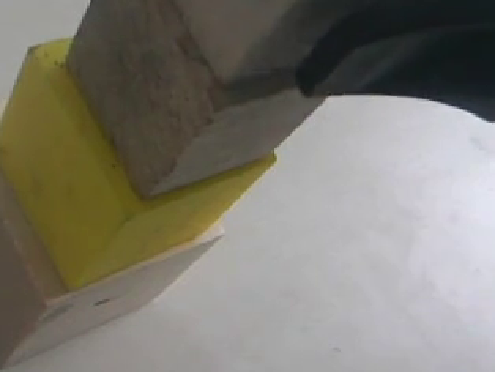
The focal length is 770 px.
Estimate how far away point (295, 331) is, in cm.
39.3
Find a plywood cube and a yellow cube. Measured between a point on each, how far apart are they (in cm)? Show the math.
Plywood cube: pixel (180, 128), depth ≈ 19.3 cm
Yellow cube: pixel (96, 227), depth ≈ 23.3 cm
Offset in the image plane ≈ 3.5 cm
Depth offset = 23.3 - 19.3 = 4.0 cm
Straight-line distance = √(offset in the image plane² + depth offset²) = √(3.5² + 4.0²) = 5.3 cm
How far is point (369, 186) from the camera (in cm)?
45.5
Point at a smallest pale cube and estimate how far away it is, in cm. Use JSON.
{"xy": [26, 309], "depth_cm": 27.8}
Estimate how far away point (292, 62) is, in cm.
18.8
